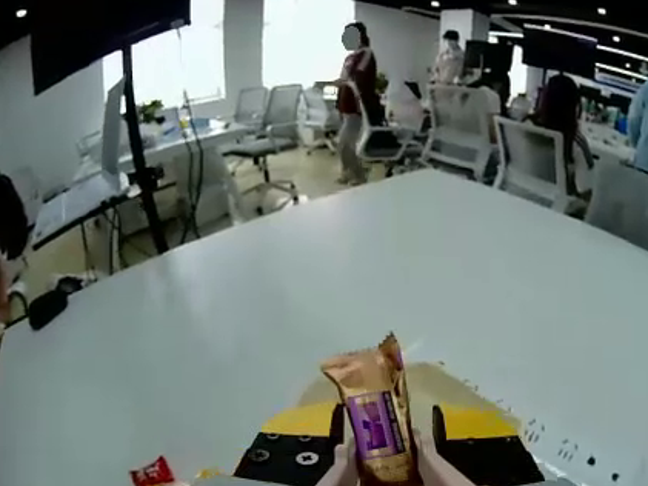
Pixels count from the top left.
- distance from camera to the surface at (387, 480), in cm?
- about 9.6 cm
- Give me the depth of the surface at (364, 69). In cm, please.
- about 236.3 cm
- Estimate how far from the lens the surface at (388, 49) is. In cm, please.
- about 503.9 cm
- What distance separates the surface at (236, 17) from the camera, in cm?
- about 373.0 cm
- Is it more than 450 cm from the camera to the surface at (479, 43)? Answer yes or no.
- no
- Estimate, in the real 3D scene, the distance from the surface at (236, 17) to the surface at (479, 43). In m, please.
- about 3.276 m
